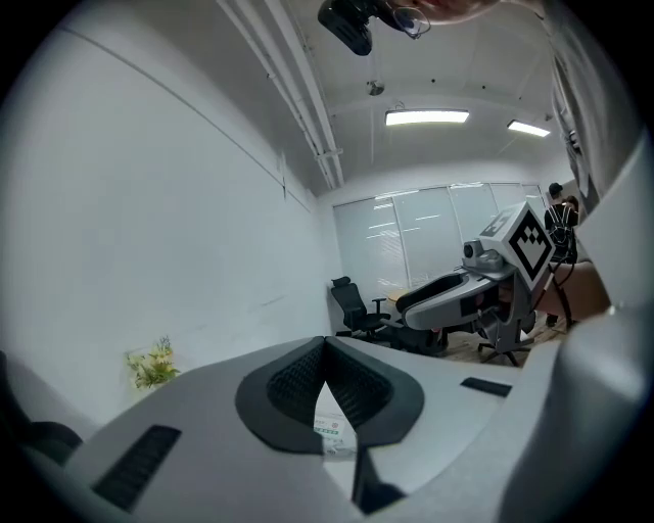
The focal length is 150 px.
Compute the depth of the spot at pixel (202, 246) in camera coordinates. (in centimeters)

54.2cm

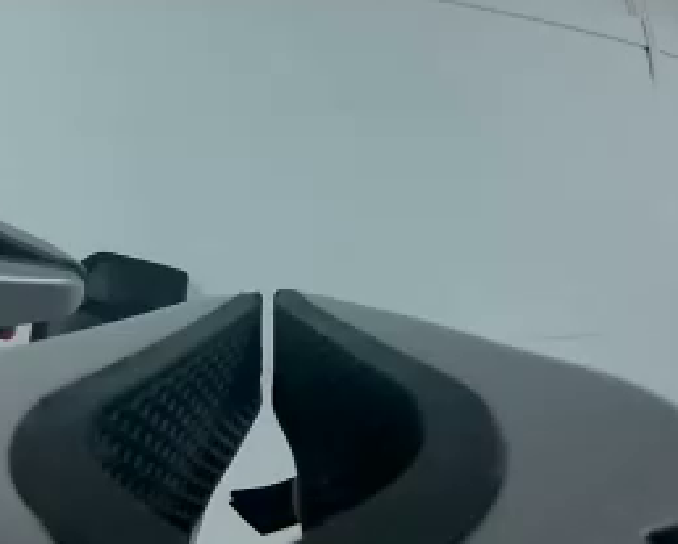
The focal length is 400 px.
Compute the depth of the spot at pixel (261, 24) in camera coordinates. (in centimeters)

101.1cm

